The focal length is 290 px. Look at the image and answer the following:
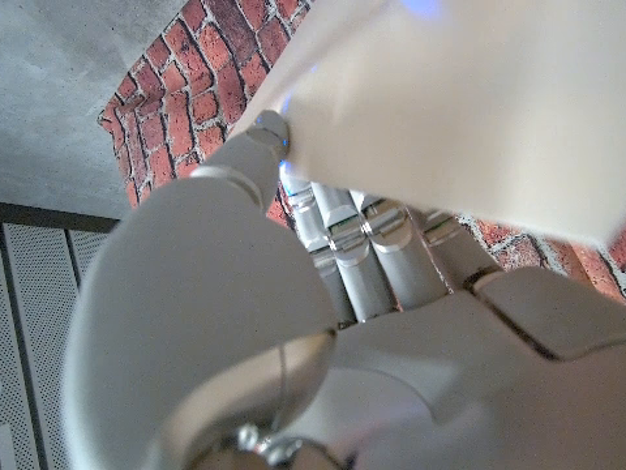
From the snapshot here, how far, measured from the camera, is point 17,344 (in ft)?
3.362

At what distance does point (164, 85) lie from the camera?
79.3 centimetres

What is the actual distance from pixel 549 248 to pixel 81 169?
1470 millimetres

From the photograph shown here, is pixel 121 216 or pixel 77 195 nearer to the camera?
pixel 77 195

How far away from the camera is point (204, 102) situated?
2.305ft

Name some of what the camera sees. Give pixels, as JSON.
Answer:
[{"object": "folder", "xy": [492, 106]}]

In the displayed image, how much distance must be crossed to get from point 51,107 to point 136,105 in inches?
14.13

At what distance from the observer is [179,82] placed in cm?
77.0

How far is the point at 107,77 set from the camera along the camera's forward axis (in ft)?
3.089

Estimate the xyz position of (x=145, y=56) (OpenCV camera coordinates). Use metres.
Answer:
(-0.428, -0.424, 0.815)

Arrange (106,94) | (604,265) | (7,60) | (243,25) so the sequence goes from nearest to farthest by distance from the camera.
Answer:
(604,265) < (243,25) < (7,60) < (106,94)

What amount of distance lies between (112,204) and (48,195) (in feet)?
0.736

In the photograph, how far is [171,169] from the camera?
2.222ft

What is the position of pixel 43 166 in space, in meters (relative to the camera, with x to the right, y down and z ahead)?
(-0.929, -0.217, 1.124)

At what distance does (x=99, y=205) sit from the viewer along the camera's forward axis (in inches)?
55.57

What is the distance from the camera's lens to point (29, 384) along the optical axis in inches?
39.17

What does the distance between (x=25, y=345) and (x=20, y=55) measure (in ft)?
2.617

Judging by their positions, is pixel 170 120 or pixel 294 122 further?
pixel 170 120
